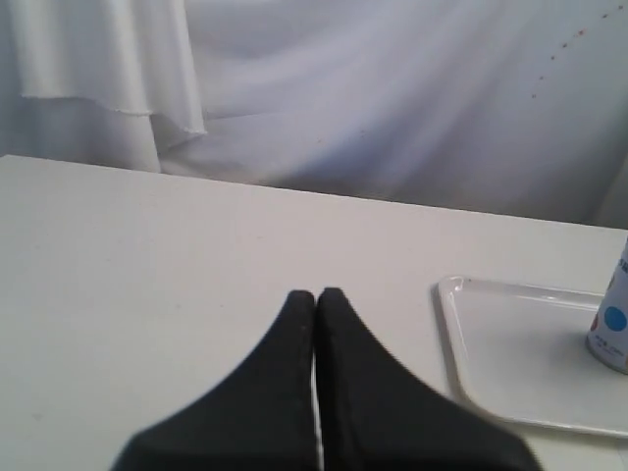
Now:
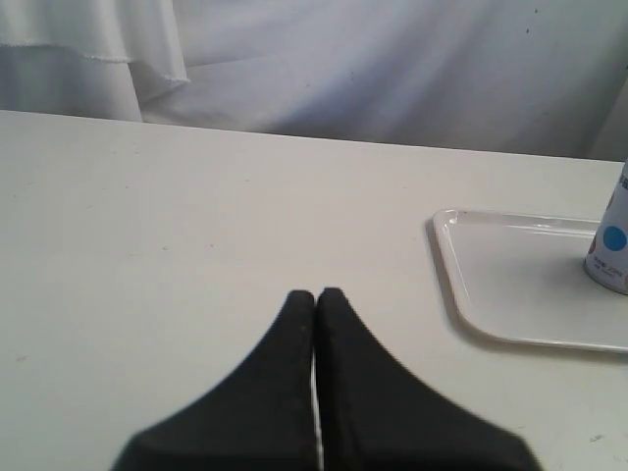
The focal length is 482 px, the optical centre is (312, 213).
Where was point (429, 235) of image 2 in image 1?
[434, 302]
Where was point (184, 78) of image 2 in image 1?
[202, 130]
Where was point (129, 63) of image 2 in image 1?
[150, 115]
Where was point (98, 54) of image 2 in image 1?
[121, 107]
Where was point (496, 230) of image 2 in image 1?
[499, 299]
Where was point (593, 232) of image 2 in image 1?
[596, 306]
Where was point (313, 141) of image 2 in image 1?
[323, 198]
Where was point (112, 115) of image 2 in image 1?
[131, 165]
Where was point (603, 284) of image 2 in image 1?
[605, 362]
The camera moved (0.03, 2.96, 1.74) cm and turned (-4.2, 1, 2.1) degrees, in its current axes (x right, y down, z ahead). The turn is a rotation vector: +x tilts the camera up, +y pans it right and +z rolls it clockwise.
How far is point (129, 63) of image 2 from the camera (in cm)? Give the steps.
Same point in image 1: (150, 115)
Lens distortion: small
With the camera's turn undone = (150, 115) rotated by (4.2, -1, -2.1) degrees = (133, 83)
Parallax in y = 83 − 63 = 20 px
Pixels from centre = 83 − 213 = -130 px
Depth = (focal length × move down − pixels from centre × move ahead) ÷ parallax = (482 × 2.96 − (-130) × 1.74) ÷ 20 = (1426.72 − (-226.2)) ÷ 20 = 1652.92 ÷ 20 = 82.6 cm
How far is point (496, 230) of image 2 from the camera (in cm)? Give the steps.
Same point in image 1: (499, 299)
Lens distortion: small
With the camera's turn undone = (499, 299) rotated by (4.2, -1, -2.1) degrees = (490, 256)
Parallax in y = 256 − 230 = 26 px
Pixels from centre = 256 − 213 = 43 px
Depth = (focal length × move down − pixels from centre × move ahead) ÷ parallax = (482 × 2.96 − 43 × 1.74) ÷ 26 = (1426.72 − 74.82) ÷ 26 = 1351.9 ÷ 26 = 52.0 cm
